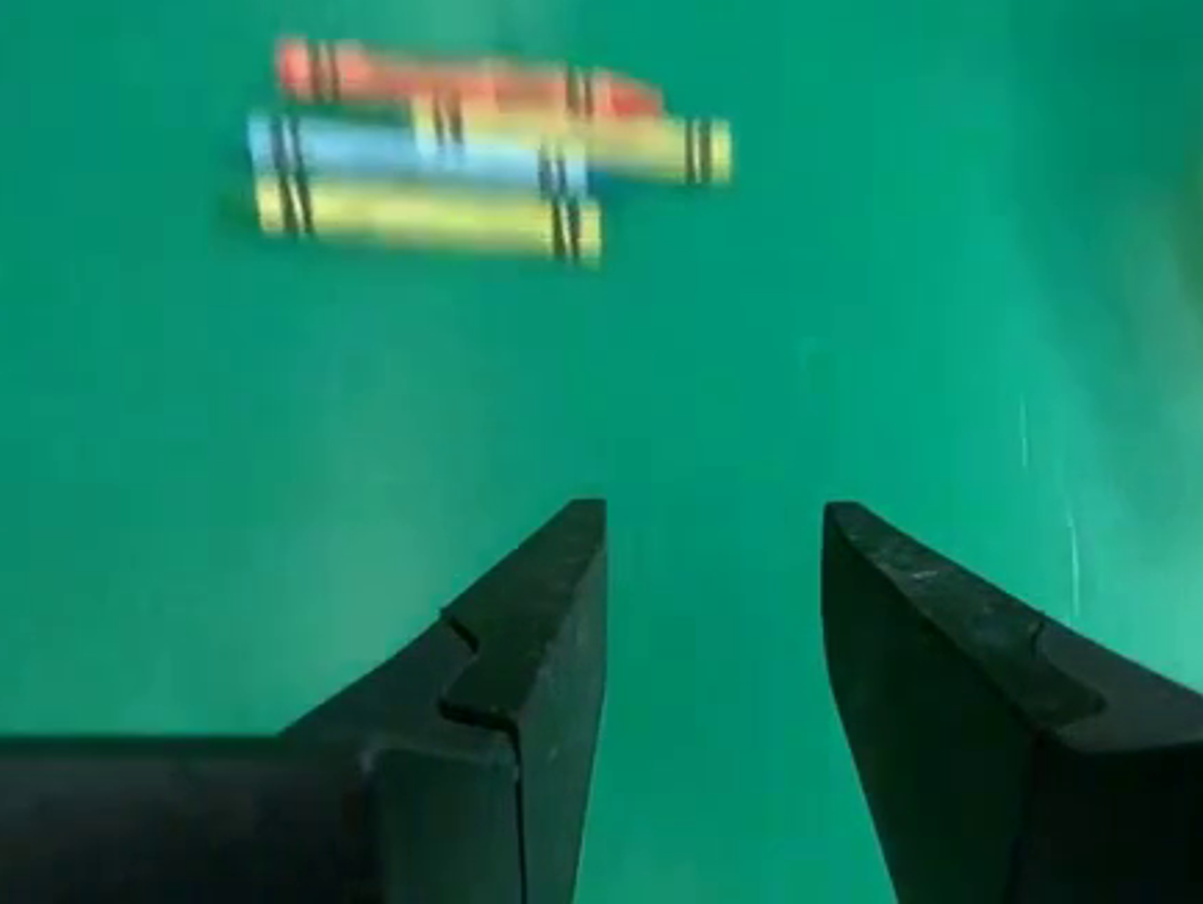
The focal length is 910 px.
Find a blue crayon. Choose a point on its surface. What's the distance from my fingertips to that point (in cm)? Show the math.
Where the fingertips would meet: at (737, 554), depth ≈ 10.9 cm
Blue crayon: at (314, 145), depth ≈ 20.5 cm
Ahead = object depth − fingertip depth = 20.5 − 10.9 = 9.6 cm
Right of the fingertips ≈ -8.7 cm
Down from the fingertips ≈ -7.7 cm
Total distance = √(ahead² + right² + down²) = √(9.6² + (-8.7)² + (-7.7)²) = 15.1 cm
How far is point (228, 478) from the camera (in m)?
0.186
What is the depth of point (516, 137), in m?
0.215
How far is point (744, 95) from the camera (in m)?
0.237
